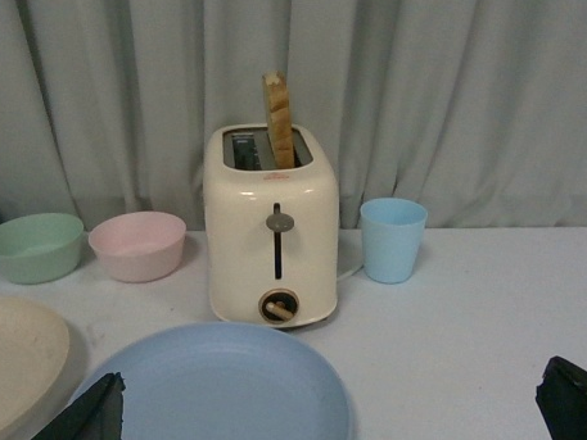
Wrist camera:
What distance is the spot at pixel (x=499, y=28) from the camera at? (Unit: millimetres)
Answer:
610 millimetres
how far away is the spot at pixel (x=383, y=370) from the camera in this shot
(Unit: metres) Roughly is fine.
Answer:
0.48 metres
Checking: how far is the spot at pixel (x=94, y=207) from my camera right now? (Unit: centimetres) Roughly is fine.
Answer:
70 centimetres
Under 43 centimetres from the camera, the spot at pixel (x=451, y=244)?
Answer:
no
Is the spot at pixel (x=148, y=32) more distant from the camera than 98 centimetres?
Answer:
no
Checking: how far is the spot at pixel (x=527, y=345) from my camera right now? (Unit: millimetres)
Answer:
520 millimetres
